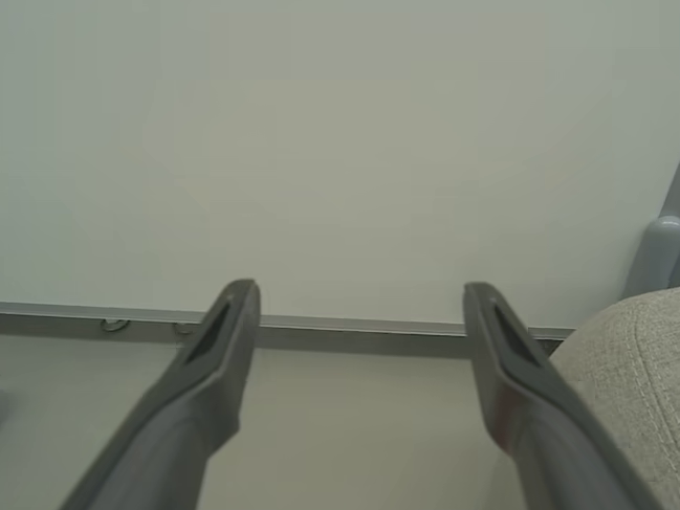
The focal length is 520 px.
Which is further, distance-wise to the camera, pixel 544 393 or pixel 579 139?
pixel 579 139

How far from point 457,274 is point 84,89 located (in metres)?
0.43

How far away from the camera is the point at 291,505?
0.52 metres

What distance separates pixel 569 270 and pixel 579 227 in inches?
2.18

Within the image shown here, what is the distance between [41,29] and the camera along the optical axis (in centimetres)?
46.0

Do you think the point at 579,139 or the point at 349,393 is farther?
the point at 349,393

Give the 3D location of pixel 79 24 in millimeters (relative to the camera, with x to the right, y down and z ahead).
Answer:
(-233, -206, 455)

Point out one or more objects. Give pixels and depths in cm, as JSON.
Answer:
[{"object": "white panel wall", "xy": [301, 88], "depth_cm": 47.0}]

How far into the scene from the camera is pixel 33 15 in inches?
17.84

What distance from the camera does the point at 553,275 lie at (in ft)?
1.85

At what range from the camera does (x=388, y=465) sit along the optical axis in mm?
550

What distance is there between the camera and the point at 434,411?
1.986ft

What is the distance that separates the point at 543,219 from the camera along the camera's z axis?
52.5 centimetres

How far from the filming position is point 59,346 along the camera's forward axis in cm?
70.9

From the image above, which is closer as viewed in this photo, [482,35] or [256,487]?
[482,35]

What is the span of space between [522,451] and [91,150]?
54.8cm

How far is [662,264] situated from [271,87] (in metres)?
0.43

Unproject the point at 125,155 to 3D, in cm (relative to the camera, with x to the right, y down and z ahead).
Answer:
(-22.0, -10.2, 52.7)
